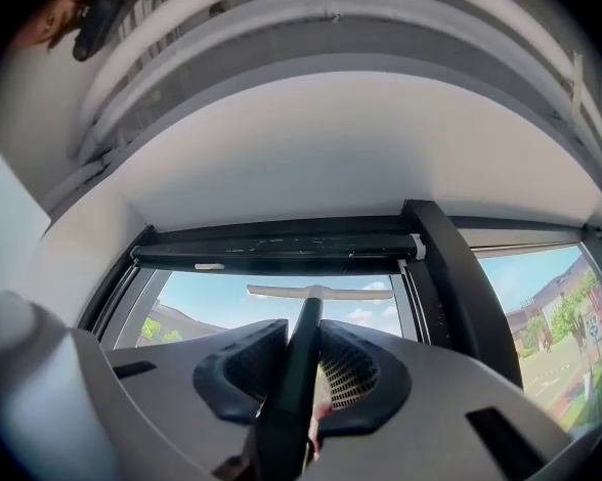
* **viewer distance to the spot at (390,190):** 31.4 cm
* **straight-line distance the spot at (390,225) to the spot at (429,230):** 9.4 cm
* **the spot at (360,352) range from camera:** 6.2 cm
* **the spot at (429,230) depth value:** 23.8 cm
